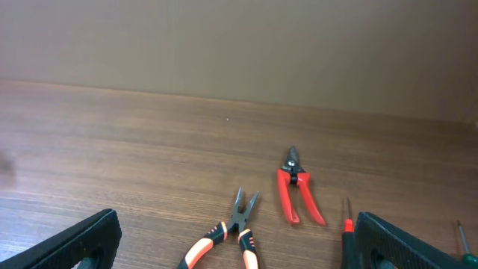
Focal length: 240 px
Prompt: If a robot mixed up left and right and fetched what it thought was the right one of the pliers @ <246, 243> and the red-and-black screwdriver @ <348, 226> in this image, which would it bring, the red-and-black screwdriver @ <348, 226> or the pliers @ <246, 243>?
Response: the pliers

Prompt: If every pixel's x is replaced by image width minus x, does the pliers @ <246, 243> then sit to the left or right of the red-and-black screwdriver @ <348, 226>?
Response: right

